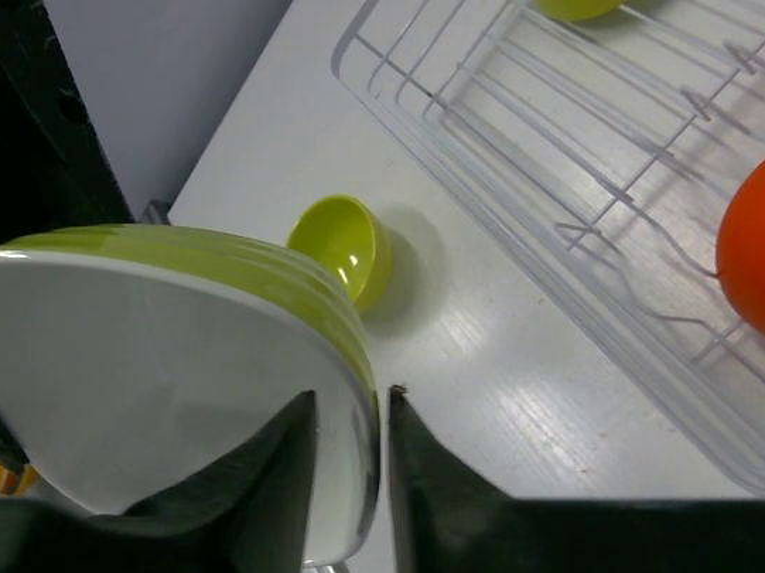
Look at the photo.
Prompt: Toward which side edge of the image should the rack at (596, 142) be moved to line up with the gripper?
Response: Left.

Prompt: If the rack at (596, 142) is your reference, is the lime bowl at (335, 232) up or down in this image?
Response: Down.

Prompt: is the lime bowl at (335, 232) left of my fingertips? Return a boolean.
Response: True

